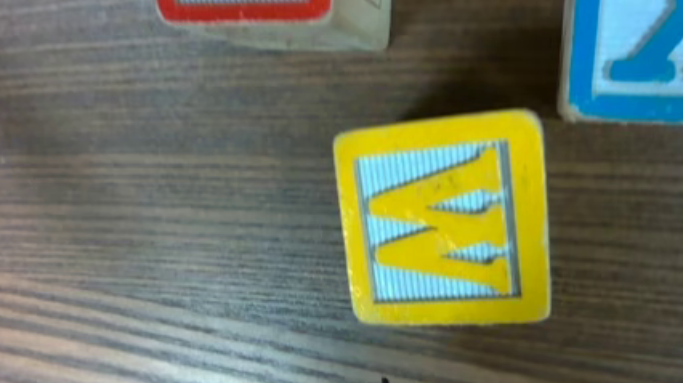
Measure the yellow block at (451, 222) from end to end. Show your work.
Real size ≈ 2.9 cm
Opposite edges: (345, 232), (547, 214)
Size in the image = √((547 − 345)² + (232 − 214)²) = 203 px
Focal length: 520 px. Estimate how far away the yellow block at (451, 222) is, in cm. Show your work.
Depth = focal length × real size ÷ size in the image = 520 × 2.9 ÷ 203 = 7.4 cm
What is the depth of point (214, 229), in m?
0.120
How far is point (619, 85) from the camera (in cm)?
6.5
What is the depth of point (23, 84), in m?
0.127
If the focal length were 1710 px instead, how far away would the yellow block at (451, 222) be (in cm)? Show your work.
Depth = focal length × real size ÷ size in the image = 1710 × 2.9 ÷ 203 = 24.4 cm
